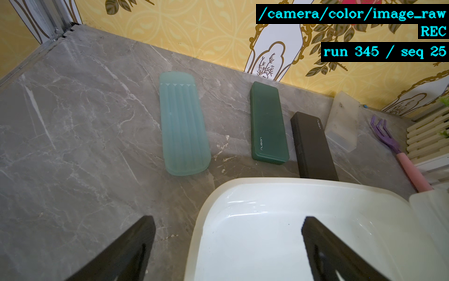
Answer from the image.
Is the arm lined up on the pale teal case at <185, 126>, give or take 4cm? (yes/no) no
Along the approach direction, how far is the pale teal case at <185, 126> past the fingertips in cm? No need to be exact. 21
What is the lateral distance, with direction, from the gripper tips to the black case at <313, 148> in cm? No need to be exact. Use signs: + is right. 18
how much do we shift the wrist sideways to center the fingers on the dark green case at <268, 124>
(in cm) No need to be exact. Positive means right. 9
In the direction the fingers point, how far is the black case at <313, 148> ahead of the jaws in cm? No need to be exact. 22
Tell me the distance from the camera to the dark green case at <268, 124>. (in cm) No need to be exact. 33
